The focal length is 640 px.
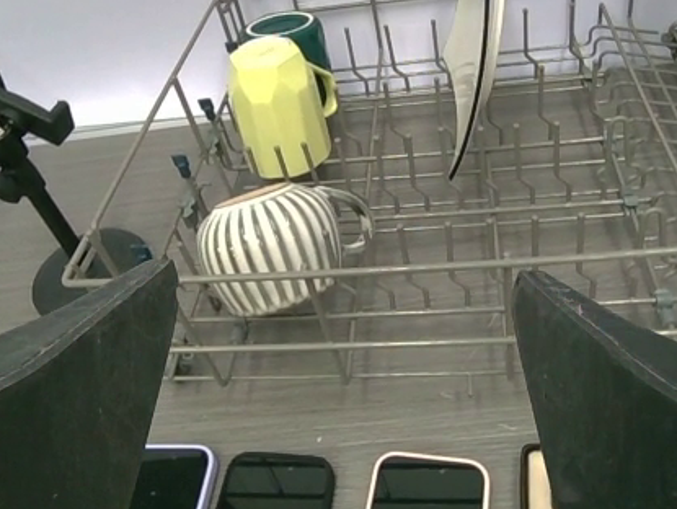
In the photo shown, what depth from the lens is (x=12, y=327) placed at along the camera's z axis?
23.26 inches

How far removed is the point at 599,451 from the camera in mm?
98

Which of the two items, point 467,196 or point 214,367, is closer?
point 214,367

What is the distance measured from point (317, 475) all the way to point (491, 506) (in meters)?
0.11

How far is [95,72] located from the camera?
778 mm

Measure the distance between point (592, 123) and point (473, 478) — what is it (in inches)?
15.28

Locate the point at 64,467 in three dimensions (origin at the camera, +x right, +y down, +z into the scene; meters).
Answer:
(-0.041, 0.032, 0.098)

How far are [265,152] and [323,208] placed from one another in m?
0.15

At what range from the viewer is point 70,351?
98mm

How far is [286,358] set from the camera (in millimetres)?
511

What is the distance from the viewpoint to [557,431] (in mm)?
118

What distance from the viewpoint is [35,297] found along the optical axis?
59.4 centimetres

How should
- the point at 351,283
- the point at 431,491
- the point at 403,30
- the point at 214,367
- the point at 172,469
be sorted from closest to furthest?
the point at 431,491, the point at 172,469, the point at 214,367, the point at 351,283, the point at 403,30

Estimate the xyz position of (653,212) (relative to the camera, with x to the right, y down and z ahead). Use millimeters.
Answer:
(252, -33, 502)

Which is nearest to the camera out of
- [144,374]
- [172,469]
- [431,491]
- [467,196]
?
[144,374]

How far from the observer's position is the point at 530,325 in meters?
0.13

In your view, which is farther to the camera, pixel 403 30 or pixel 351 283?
pixel 403 30

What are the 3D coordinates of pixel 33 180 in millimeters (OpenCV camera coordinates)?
(-244, -60, 512)

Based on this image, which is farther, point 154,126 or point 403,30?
point 154,126

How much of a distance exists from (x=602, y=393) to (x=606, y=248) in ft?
1.51

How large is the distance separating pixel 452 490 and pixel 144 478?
0.693 feet

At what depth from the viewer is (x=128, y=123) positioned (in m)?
0.82

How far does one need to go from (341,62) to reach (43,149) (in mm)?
383
